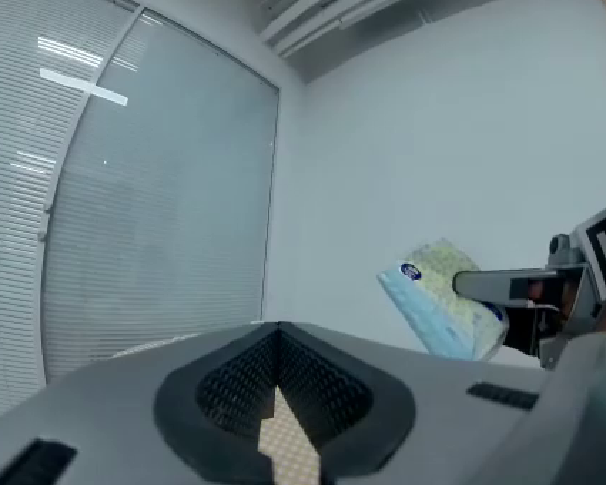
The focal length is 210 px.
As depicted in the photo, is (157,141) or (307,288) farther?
(307,288)

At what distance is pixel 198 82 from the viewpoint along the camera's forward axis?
90.4 cm

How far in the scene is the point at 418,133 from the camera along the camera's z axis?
1051 millimetres

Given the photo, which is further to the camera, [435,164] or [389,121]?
[389,121]

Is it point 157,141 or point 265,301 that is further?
point 265,301

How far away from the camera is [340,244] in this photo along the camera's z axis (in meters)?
1.29

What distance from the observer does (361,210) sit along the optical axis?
1234 mm

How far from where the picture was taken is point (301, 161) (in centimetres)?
154.7

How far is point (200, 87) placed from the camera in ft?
3.00

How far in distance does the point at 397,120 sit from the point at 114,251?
1598 mm

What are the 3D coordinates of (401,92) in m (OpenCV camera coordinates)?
(0.644, -0.922, 1.120)

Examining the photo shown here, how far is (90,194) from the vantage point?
583 mm

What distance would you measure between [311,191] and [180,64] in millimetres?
1129

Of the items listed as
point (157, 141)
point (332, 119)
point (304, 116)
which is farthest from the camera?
point (304, 116)

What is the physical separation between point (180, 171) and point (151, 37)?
0.79 metres

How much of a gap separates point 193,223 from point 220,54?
1.08 m

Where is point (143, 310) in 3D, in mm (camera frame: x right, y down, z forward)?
(-664, 304, 755)

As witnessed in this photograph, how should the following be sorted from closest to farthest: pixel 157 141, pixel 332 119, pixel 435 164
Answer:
pixel 157 141
pixel 435 164
pixel 332 119

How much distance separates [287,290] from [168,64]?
4.903ft

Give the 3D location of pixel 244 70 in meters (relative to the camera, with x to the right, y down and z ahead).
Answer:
(-0.366, -1.145, 1.137)

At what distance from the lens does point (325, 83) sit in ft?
4.93

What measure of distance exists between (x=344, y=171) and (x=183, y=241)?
1028mm

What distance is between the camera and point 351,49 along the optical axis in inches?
53.90
